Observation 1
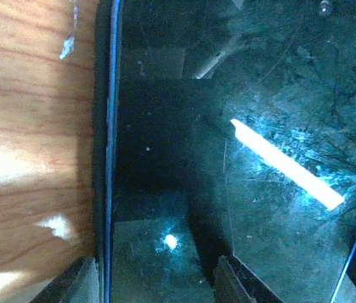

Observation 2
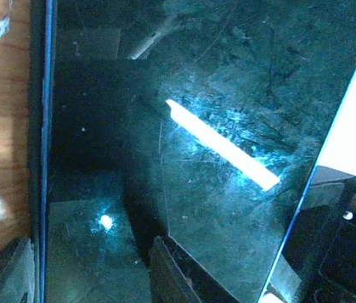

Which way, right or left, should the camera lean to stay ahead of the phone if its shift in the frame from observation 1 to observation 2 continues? left
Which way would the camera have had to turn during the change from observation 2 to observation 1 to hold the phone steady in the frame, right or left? right
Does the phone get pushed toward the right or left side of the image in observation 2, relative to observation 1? left
